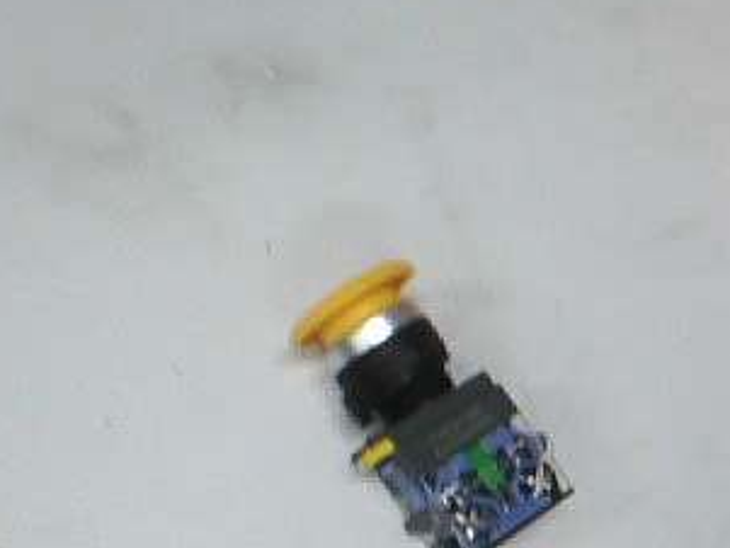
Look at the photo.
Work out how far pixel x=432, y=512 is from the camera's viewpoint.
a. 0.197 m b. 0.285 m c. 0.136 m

b

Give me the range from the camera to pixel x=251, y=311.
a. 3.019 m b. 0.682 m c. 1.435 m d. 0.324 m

d

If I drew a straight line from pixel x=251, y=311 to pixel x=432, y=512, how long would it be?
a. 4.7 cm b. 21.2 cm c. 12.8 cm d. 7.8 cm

d

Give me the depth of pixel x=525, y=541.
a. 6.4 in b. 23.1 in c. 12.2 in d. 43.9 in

c

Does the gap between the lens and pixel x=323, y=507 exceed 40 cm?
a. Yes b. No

b

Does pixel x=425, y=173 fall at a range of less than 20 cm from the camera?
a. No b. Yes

a

